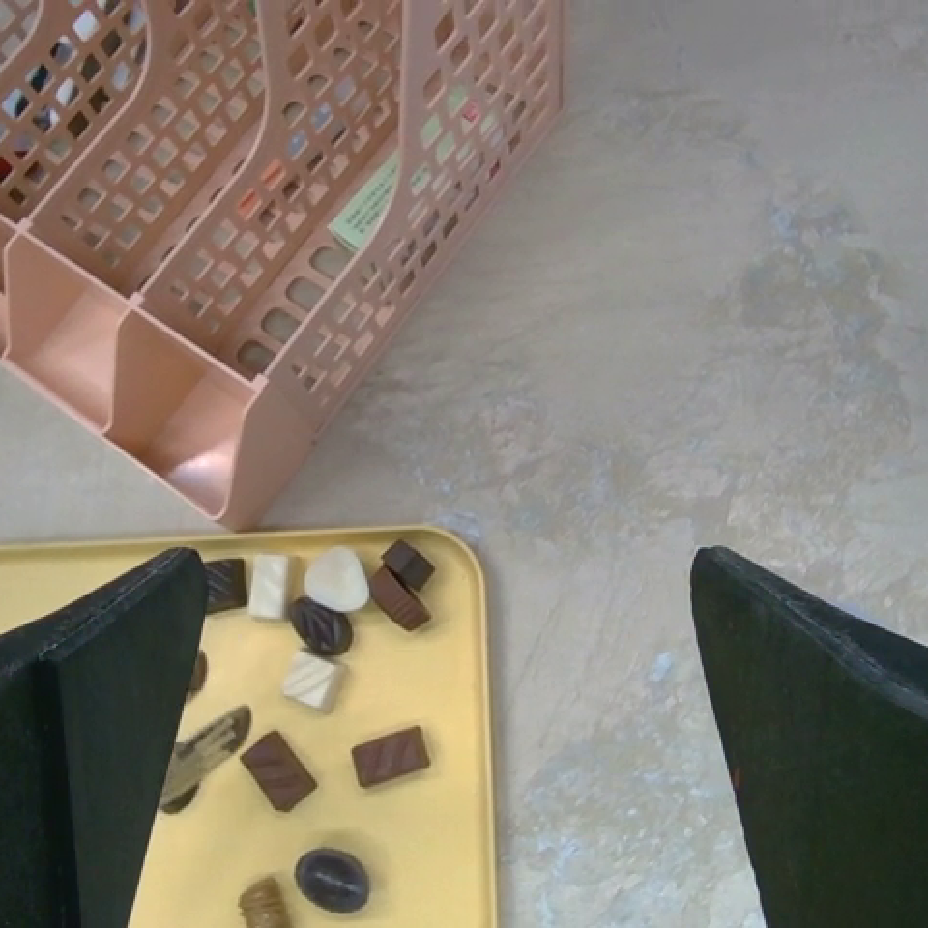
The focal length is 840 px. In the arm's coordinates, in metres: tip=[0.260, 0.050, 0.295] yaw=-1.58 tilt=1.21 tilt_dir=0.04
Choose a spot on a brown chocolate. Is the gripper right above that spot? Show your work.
Brown chocolate: at (395, 600)
Going straight down, the gripper lands at: (522, 680)
Offset right in the picture ≈ -0.060 m
Offset up in the picture ≈ 0.037 m
Picture right, in the arm's axes = (cos(yaw), sin(yaw)) = (cos(-1.58), sin(-1.58)) = (-0.009, -1.000)
Picture up, in the arm's axes = (-sin(yaw), cos(yaw)) = (1.000, -0.009)
Move = offset right × picture right + offset up × picture up = -0.060 × (-0.009, -1.000) + 0.037 × (1.000, -0.009) = (0.038, 0.060) m
Target = tip + move = (0.260, 0.050) + (0.038, 0.060) = (0.298, 0.110) m
Distance to move = √(0.038² + 0.060²) = 0.071 m
Lined up (within 0.02 m)? 0.071 ≥ 0.02, so no
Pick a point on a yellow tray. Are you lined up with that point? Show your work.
Yellow tray: at (412, 826)
Going straight down, the gripper lands at: (522, 680)
Offset right in the picture ≈ -0.054 m
Offset up in the picture ≈ -0.069 m
Picture right, in the arm's axes = (cos(yaw), sin(yaw)) = (cos(-1.58), sin(-1.58)) = (-0.009, -1.000)
Picture up, in the arm's axes = (-sin(yaw), cos(yaw)) = (1.000, -0.009)
Move = offset right × picture right + offset up × picture up = -0.054 × (-0.009, -1.000) + (-0.069) × (1.000, -0.009) = (-0.069, 0.055) m
Target = tip + move = (0.260, 0.050) + (-0.069, 0.055) = (0.191, 0.105) m
Distance to move = √((-0.069)² + 0.055²) = 0.088 m
Lined up (within 0.02 m)? 0.088 ≥ 0.02, so no
